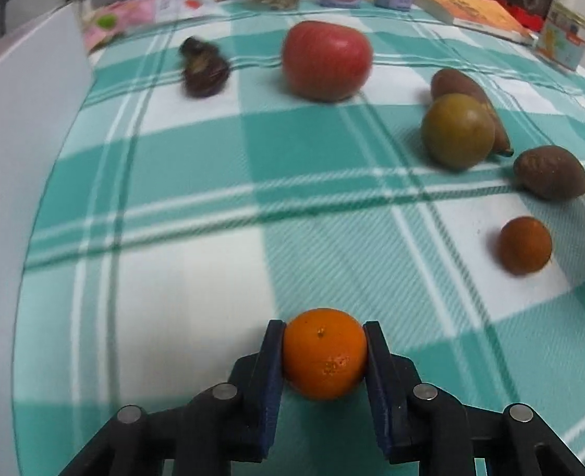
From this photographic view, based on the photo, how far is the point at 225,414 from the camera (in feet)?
0.22

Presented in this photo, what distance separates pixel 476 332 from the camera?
0.12 meters

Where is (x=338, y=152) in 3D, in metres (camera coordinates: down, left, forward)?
(-0.053, -0.027, 0.191)

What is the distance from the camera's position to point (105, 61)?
0.30 meters

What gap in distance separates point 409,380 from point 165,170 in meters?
0.17

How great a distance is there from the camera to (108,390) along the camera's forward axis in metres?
0.11

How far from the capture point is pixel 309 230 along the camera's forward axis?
0.16m

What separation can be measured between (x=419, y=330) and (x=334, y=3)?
0.47m

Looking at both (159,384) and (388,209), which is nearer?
(159,384)

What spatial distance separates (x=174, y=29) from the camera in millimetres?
346

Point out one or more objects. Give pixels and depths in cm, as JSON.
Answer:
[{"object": "bright orange", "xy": [325, 353], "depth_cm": 9.1}]

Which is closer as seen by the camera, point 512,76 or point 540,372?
point 540,372

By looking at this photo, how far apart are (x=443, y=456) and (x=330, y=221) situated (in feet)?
0.41

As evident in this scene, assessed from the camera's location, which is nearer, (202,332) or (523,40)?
(202,332)

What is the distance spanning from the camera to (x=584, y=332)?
0.389 ft

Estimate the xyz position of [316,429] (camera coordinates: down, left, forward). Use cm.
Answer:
(7.2, -0.8, 10.6)

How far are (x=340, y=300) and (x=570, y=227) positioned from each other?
0.18 metres

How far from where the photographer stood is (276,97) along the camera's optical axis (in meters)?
0.23
